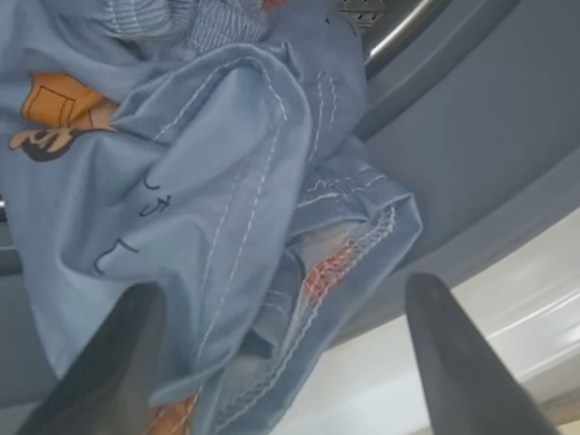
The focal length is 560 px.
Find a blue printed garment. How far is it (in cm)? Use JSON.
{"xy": [208, 191], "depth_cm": 13.6}
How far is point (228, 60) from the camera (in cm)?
15.5
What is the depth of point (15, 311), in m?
0.173
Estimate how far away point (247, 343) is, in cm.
14.1
